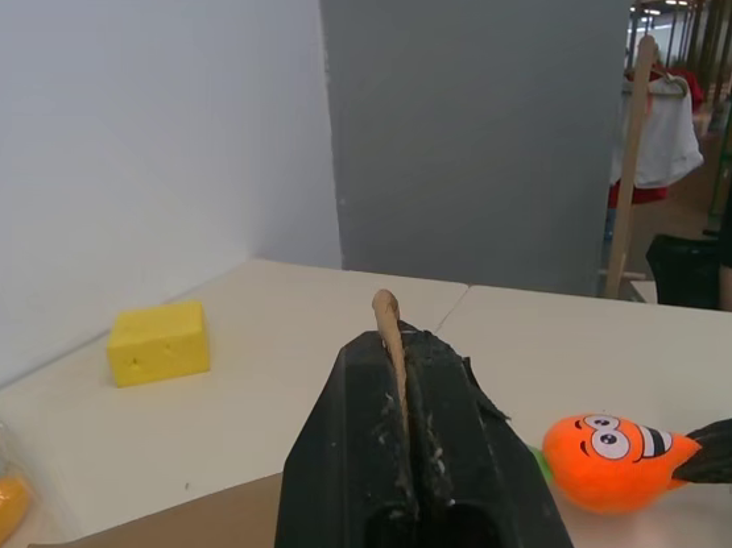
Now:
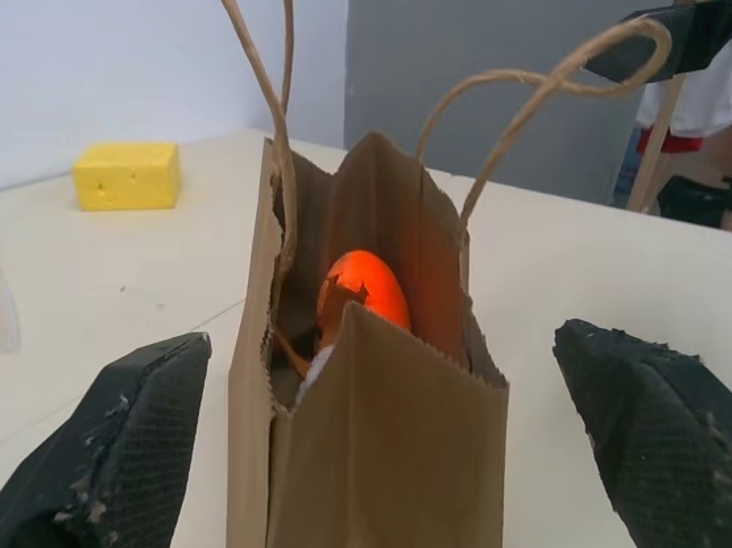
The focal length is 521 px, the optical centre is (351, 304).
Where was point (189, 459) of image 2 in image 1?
on the gripper
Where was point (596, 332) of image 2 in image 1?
on the gripper
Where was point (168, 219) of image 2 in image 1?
[207, 385]
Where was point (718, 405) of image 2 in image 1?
on the gripper
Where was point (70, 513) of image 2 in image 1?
on the gripper
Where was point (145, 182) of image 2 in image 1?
[179, 349]
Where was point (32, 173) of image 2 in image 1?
[54, 347]
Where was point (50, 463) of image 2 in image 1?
on the gripper
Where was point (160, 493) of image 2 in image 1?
on the gripper
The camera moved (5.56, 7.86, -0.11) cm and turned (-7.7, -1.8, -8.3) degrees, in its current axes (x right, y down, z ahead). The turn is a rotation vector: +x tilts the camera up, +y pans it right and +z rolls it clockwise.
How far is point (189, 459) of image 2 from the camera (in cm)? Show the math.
Same point in image 1: it moves with the camera, so can't triangulate
Depth ≈ 8.8 cm
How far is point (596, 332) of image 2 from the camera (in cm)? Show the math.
Same point in image 1: it moves with the camera, so can't triangulate
Depth ≈ 9.4 cm
